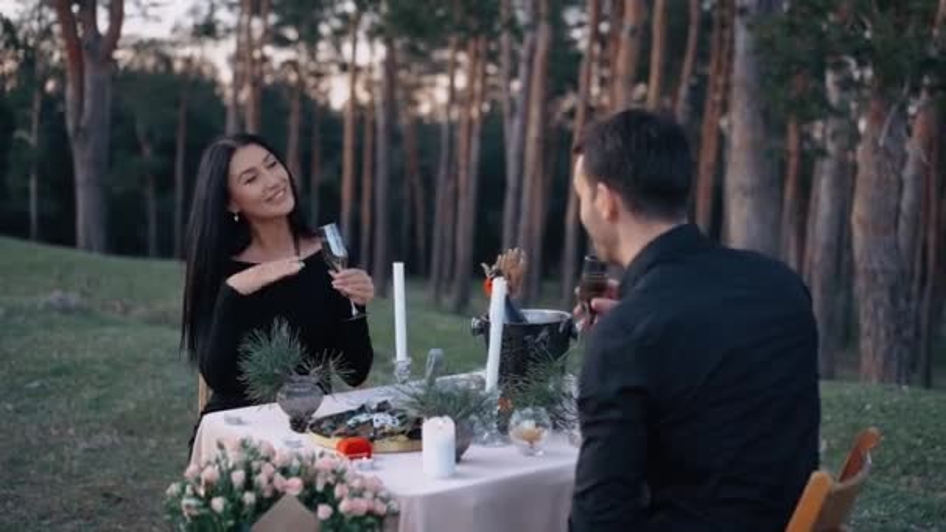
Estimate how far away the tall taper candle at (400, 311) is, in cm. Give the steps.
Edge pixels: (398, 261), (401, 361)
Real size ≈ 33.1 cm
Apparent size = √((401 - 398)² + (361 - 261)²) = 100 px
Focal length ≈ 1030 px
Depth = focal length · real size / apparent size = 1030 · 33.1 / 100 = 340.9 cm
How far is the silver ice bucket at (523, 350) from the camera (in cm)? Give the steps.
Edge pixels: (470, 331), (576, 331)
Real size ≈ 32.1 cm
Apparent size = 576 - 470 = 106 px
Depth = focal length · real size / apparent size = 1030 · 32.1 / 106 = 311.9 cm
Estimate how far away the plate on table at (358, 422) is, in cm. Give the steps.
Edge pixels: (308, 426), (420, 426)
Real size ≈ 32.3 cm
Apparent size = 420 - 308 = 112 px
Depth = focal length · real size / apparent size = 1030 · 32.3 / 112 = 297.0 cm
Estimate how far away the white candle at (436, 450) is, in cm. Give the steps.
Edge pixels: (438, 416), (439, 478)
Real size ≈ 16.0 cm
Apparent size = √((439 - 438)² + (478 - 416)²) = 62 px
Depth = focal length · real size / apparent size = 1030 · 16.0 / 62 = 265.8 cm
